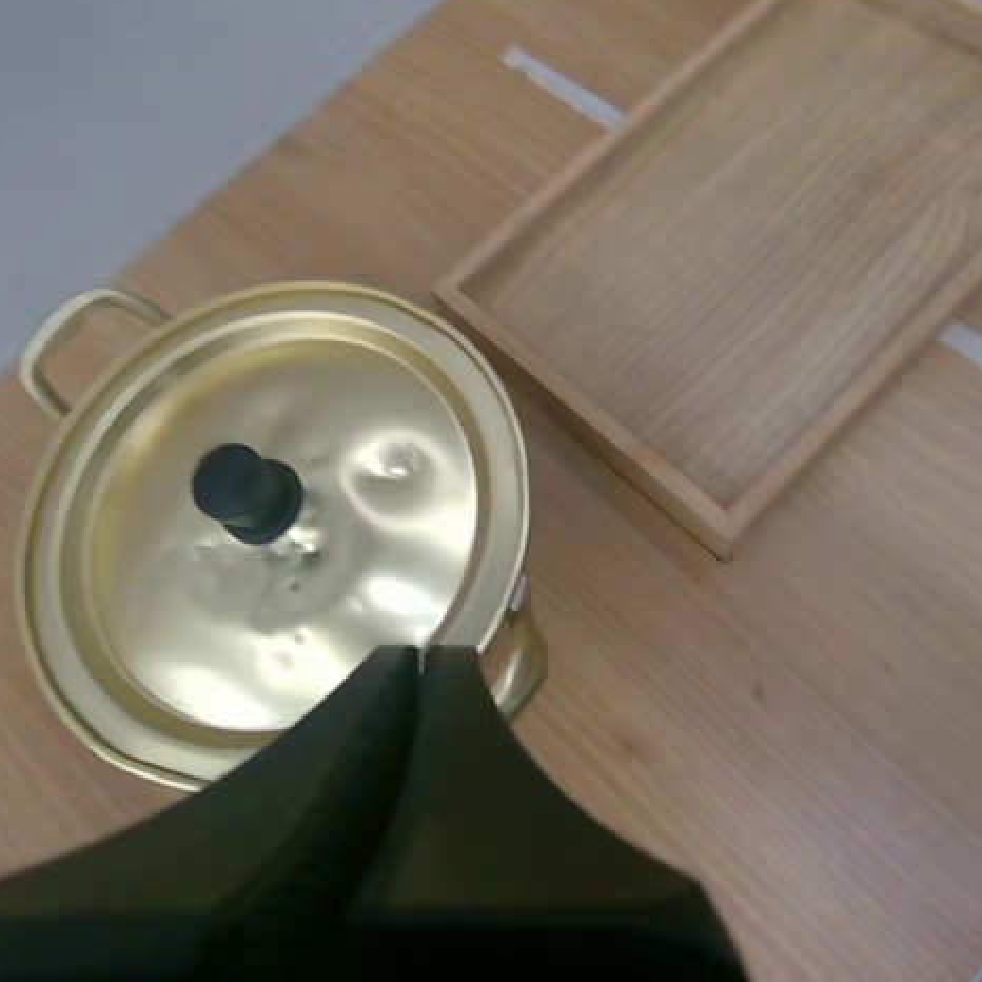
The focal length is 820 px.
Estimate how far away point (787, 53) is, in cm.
37.4
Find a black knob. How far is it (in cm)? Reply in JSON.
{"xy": [251, 492], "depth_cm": 23.4}
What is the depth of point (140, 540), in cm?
26.5
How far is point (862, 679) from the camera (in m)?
0.283
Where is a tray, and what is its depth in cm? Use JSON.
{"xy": [715, 287], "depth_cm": 33.7}
